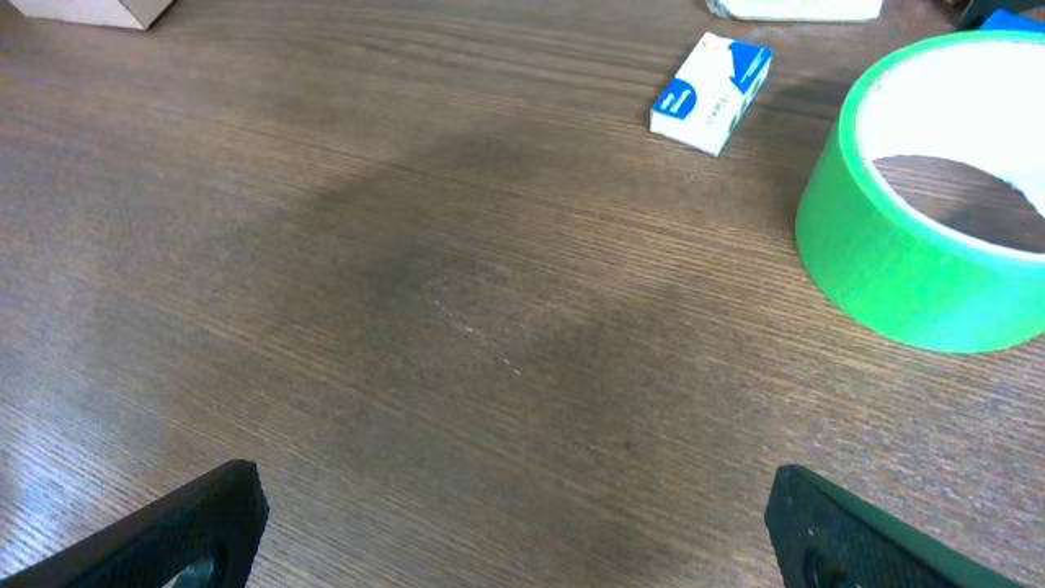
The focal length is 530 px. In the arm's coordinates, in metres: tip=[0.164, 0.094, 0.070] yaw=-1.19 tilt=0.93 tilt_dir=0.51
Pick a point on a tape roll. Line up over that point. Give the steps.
Tape roll: at (941, 288)
Spot straight below the gripper: (564, 524)
Error right in the picture ~ 0.113 m
Error up in the picture ~ 0.058 m
Picture right, in the arm's axes = (cos(yaw), sin(yaw)) = (cos(-1.19), sin(-1.19)) = (0.372, -0.928)
Picture up, in the arm's axes = (-sin(yaw), cos(yaw)) = (0.928, 0.372)
Move = error right * picture right + error up * picture up = 0.113 * (0.372, -0.928) + 0.058 * (0.928, 0.372) = (0.096, -0.083) m
Target = tip + move = (0.164, 0.094) + (0.096, -0.083) = (0.260, 0.011) m
Length of the move = sqrt(0.096**2 + (-0.083)**2) = 0.127 m
Lined up before the move (within 0.02 m)? 0.127 >= 0.02, so no
